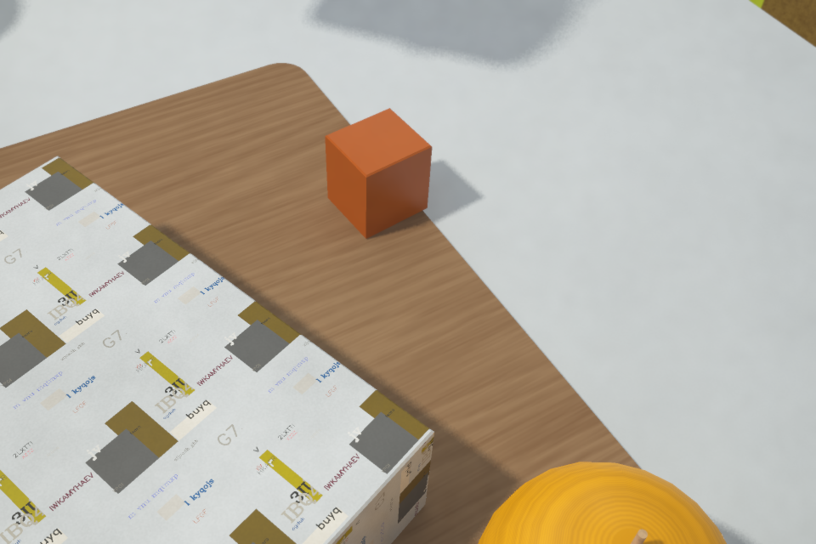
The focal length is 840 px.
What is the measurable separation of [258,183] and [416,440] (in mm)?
197

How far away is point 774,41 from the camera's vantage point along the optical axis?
1.722 feet

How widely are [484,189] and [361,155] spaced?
0.08m

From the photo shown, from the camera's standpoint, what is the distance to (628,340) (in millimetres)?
370

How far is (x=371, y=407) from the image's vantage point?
0.907 feet

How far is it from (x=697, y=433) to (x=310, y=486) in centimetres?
16.9

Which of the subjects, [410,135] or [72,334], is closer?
[72,334]

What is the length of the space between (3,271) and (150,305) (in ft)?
0.19

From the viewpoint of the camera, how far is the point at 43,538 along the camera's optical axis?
9.59 inches

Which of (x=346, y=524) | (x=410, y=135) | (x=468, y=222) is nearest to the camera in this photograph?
(x=346, y=524)

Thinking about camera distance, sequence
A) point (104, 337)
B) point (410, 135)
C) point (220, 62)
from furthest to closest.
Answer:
point (220, 62), point (410, 135), point (104, 337)

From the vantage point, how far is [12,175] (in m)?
0.42

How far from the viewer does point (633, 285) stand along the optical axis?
391mm

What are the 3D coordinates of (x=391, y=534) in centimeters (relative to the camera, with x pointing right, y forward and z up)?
(-0.6, 29.6, -9.2)

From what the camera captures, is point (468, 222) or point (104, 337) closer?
point (104, 337)

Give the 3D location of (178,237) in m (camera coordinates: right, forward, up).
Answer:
(-0.108, 0.395, 0.016)

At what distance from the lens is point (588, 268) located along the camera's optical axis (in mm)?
397

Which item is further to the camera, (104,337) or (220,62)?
(220,62)

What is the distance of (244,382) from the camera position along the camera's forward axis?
0.28 meters

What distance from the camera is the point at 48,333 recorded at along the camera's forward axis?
0.29 meters

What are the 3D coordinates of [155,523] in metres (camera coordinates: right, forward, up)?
(-0.074, 0.248, -0.074)

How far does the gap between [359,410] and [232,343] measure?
2.03 inches

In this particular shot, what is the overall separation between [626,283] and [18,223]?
262mm
